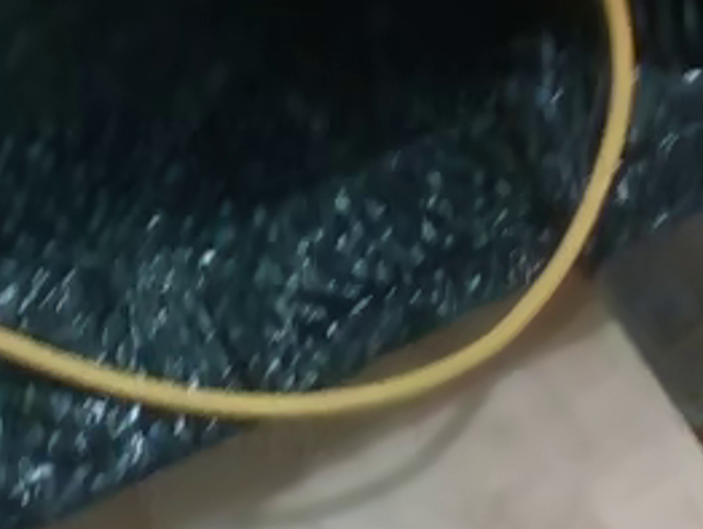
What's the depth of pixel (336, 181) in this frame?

about 19.2 inches

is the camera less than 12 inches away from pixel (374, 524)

no

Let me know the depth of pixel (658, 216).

about 20.1 inches

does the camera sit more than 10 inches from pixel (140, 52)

yes

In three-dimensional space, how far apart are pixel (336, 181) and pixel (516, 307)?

about 2.5 inches

